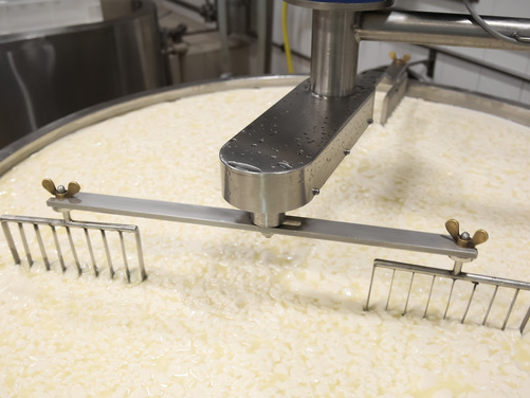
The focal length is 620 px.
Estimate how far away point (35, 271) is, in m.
1.04
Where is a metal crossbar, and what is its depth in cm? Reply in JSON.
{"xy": [452, 291], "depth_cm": 98.1}
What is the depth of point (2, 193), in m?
1.22
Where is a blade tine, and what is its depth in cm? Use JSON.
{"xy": [140, 255], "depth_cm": 99.5}
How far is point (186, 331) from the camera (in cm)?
94.3
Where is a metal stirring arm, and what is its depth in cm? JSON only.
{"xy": [282, 230], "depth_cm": 92.7}
